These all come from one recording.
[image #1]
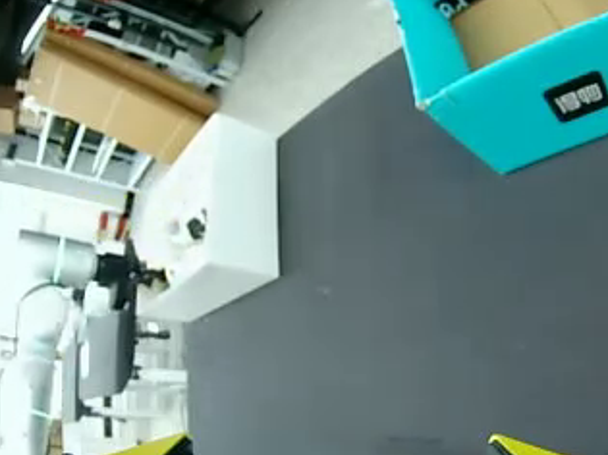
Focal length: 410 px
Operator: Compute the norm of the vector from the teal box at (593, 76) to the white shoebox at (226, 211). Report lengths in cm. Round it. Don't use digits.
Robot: Fifty-six centimetres
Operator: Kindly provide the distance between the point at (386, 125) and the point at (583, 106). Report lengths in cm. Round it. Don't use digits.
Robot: Thirty-two centimetres
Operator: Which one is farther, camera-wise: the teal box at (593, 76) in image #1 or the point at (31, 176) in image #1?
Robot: The point at (31, 176) in image #1
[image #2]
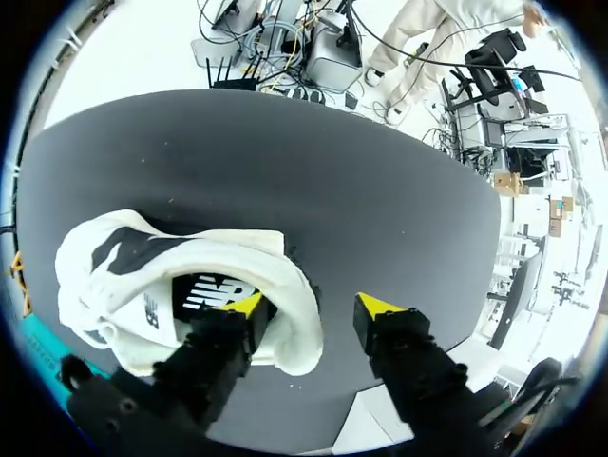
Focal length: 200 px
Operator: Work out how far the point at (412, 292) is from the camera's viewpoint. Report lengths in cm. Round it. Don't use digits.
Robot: Twenty-five centimetres
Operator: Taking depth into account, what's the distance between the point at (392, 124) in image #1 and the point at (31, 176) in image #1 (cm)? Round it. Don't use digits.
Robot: Five hundred forty-five centimetres
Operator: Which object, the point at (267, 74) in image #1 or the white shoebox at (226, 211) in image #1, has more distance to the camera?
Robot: The point at (267, 74) in image #1
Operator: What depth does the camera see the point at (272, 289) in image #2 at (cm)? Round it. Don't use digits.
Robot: Ten centimetres
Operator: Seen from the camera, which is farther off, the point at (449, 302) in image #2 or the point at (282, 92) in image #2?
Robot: The point at (282, 92) in image #2
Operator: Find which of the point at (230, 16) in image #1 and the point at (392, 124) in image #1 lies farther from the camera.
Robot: The point at (230, 16) in image #1
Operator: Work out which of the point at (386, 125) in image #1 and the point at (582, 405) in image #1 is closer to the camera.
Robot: The point at (582, 405) in image #1
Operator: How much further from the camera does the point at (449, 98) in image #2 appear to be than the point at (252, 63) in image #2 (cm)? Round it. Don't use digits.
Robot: Fifty centimetres
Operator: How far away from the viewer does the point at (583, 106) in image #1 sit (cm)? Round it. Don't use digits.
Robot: Thirty centimetres
